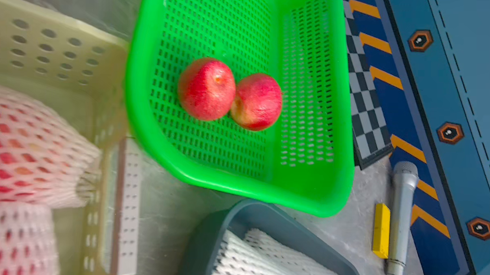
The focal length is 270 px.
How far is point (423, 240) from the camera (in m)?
0.654
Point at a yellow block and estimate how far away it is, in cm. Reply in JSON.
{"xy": [381, 231], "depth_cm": 50.3}
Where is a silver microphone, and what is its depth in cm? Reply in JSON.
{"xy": [401, 219], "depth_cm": 52.9}
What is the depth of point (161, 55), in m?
0.298
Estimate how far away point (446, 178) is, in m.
0.601
